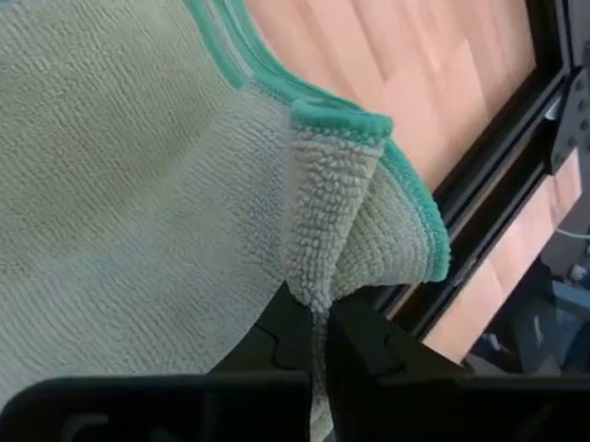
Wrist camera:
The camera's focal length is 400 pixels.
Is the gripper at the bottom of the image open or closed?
The gripper appears to be closed, with its jaws pinched together.

What's the range from the camera to the pale green towel at (76, 195) in cm? Roughly is fine.
15 cm.

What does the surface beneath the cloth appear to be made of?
Wood or wood-effect laminate

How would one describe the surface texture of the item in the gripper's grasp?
It has a fuzzy, looped texture with fine ribbed rows.

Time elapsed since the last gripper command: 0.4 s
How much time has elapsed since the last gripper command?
The time elapsed since the last gripper command is 0.4 seconds.

For the spot at (160, 178) and the spot at (486, 112), which is farther from the camera?
The spot at (486, 112).

